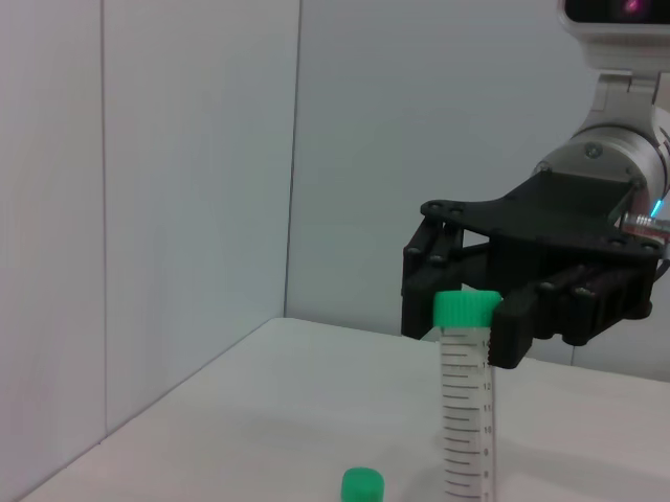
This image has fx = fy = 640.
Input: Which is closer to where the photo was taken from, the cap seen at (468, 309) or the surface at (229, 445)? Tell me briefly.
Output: The cap seen at (468, 309) is the nearer one.
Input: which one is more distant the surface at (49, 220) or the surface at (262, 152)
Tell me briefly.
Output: The surface at (262, 152) is further away.
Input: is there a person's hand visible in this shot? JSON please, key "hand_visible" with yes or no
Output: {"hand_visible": "no"}
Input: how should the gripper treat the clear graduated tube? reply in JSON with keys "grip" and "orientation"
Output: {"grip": "gentle but firm, avoid squeezing hard enough to crack or deform it", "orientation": "keep upright in case there is anything inside"}
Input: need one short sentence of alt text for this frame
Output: A black robot gripper at a green-topped graduated tube above a white surface, with another green-topped item nearby.
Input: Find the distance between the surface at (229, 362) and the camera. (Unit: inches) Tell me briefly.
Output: Looks like 28.3 inches.
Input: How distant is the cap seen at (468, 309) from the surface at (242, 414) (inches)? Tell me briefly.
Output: Somewhere around 15.9 inches.
